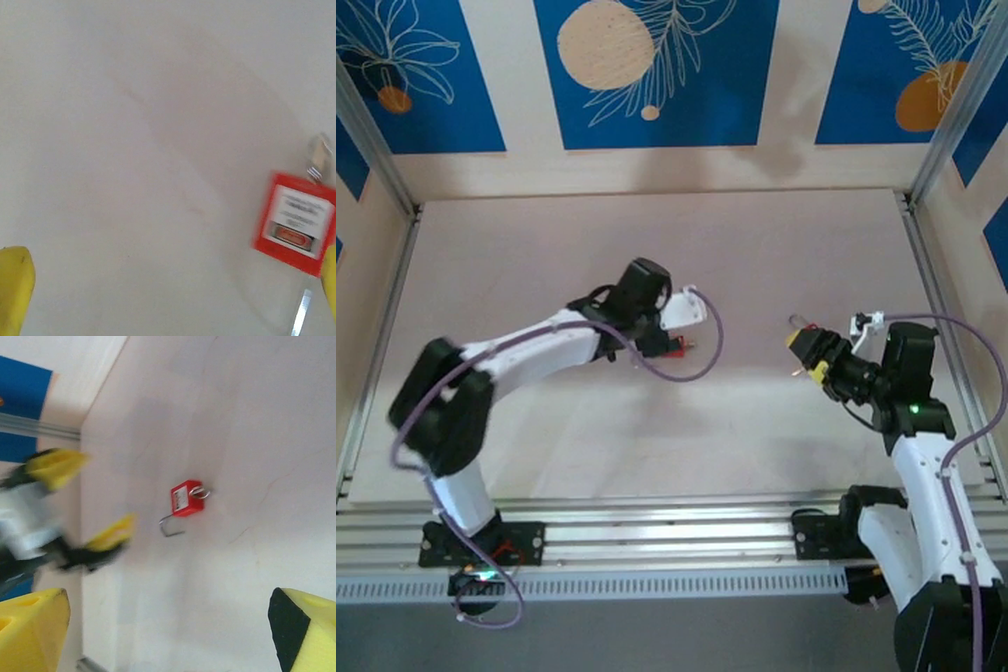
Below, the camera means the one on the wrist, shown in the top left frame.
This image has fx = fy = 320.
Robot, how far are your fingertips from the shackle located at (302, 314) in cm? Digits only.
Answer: 12.5
